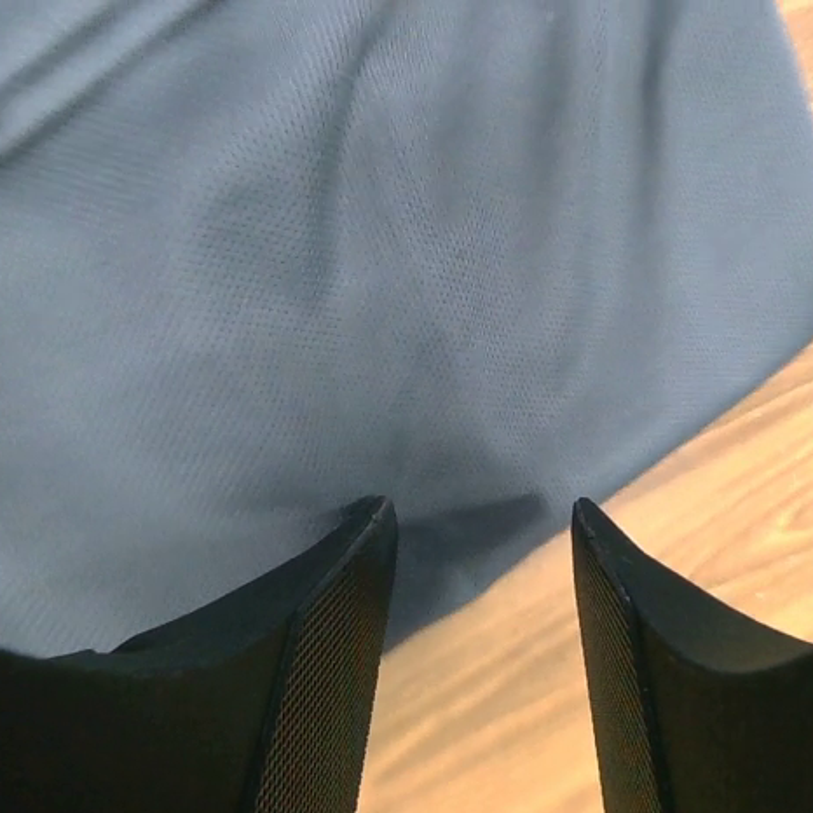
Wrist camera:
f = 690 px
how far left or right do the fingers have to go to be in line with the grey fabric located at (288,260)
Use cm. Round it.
left 3 centimeters
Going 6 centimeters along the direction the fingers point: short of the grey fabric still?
nope
